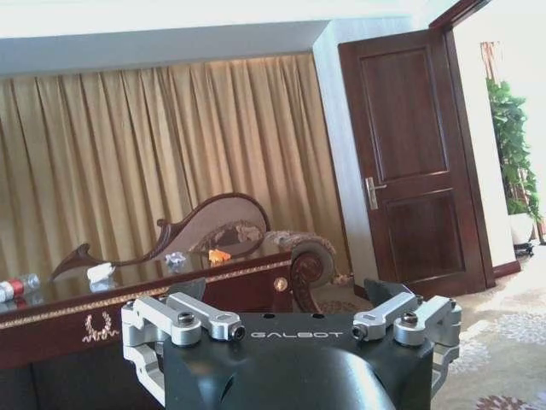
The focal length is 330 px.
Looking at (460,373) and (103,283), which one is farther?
(460,373)

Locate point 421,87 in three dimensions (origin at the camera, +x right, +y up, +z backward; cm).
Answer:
(114.2, 89.6, -248.2)

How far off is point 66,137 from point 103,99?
0.457m

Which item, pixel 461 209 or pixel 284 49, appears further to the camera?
pixel 284 49

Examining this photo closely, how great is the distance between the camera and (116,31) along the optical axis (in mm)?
2203

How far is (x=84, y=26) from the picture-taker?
7.069 feet

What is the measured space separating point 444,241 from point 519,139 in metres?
1.495

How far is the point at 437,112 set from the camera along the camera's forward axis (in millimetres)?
2490

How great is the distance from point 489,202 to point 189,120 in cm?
268.1

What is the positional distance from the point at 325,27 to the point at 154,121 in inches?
65.46

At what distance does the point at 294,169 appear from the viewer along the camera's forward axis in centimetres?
331.0

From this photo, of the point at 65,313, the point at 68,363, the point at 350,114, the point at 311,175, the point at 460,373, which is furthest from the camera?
the point at 311,175

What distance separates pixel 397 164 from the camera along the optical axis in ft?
8.131

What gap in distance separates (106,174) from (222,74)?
4.665 feet

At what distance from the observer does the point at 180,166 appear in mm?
3086

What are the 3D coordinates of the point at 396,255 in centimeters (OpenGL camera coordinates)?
(94.7, -36.2, -248.4)

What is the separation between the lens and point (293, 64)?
337.4 centimetres

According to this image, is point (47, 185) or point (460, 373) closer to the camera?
point (460, 373)

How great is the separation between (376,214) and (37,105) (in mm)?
2936

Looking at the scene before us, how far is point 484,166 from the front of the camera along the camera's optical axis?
8.827ft

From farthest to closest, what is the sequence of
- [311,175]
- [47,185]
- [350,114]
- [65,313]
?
[311,175], [47,185], [350,114], [65,313]

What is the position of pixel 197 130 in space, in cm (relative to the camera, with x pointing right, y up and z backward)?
(-67.7, 72.6, -314.9)

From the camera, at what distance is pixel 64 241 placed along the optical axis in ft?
9.387
